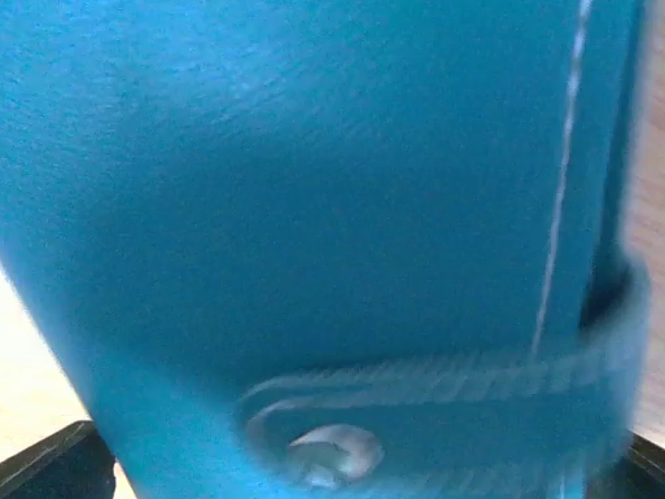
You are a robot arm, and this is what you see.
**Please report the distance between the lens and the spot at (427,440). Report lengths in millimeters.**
61 millimeters

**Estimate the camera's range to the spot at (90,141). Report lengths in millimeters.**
50 millimeters

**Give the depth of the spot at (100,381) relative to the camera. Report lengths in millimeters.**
68 millimeters

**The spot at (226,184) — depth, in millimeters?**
51 millimeters

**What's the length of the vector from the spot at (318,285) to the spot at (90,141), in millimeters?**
27 millimeters

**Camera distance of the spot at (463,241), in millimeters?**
51 millimeters

